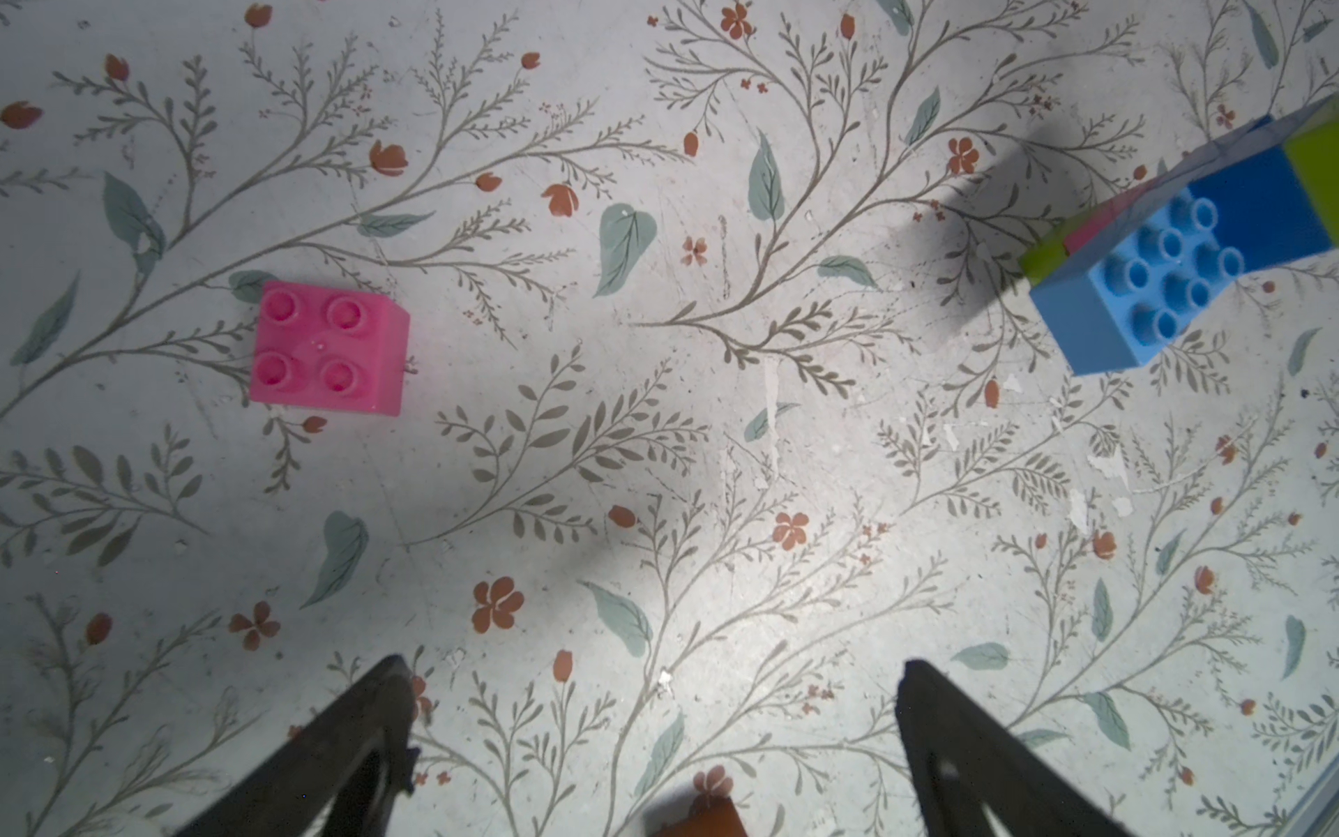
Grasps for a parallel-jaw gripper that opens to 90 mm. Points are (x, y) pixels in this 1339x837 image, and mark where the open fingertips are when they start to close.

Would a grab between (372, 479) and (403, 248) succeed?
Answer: Yes

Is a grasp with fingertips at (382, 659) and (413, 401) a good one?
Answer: No

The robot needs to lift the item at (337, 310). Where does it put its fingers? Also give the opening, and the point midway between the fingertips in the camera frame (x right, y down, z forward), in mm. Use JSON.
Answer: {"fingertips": [[241, 344], [439, 368]], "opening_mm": 54, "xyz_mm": [-99, -18, 142]}

